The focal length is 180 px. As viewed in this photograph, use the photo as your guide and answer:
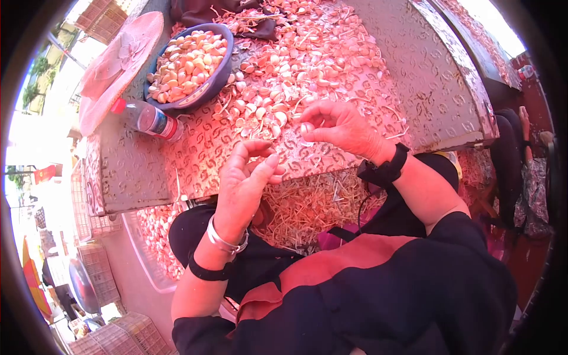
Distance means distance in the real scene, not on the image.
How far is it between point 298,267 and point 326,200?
0.411 meters

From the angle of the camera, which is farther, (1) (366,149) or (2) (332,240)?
(2) (332,240)

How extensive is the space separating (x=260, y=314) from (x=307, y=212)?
48.7cm

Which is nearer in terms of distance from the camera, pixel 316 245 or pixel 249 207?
pixel 249 207

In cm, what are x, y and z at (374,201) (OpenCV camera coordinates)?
(38.2, 7.2, 68.7)

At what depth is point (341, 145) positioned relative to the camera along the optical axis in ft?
0.799

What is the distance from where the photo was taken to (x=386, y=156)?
0.239 metres

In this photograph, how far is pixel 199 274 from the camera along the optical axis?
20.8 cm

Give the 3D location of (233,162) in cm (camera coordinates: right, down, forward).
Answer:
(-6.0, -2.7, 21.6)

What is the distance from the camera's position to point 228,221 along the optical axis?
202 mm

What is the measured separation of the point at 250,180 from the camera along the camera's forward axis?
0.209 meters

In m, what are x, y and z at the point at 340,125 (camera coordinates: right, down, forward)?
(0.082, -0.084, 0.241)

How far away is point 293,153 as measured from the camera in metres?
0.392

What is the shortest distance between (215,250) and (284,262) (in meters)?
0.259

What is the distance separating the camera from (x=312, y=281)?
0.270 metres

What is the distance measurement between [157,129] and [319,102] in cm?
35.1

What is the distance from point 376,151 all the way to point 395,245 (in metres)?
0.144

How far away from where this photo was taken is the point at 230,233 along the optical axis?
20.6 cm

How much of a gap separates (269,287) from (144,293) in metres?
1.576

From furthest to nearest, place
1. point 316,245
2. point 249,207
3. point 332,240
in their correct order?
point 316,245 > point 332,240 > point 249,207

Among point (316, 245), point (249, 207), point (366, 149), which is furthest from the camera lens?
point (316, 245)

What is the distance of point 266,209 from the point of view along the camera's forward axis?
0.750m

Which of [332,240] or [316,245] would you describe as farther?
[316,245]
